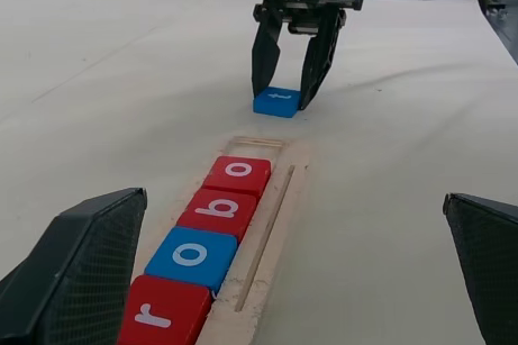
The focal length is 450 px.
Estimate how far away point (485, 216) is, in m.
0.086
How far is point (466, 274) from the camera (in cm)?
9.4
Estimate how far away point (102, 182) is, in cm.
27.1
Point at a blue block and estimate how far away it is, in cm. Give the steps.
Location: (191, 255)
Opposite edges: (159, 246), (230, 266)
Size in the image = √((230 - 159)² + (266 - 246)²) = 74 px
Physical size ≈ 3.4 cm
Distance = focal length · physical size / size in the image = 450 · 3.4 / 74 = 20.7 cm
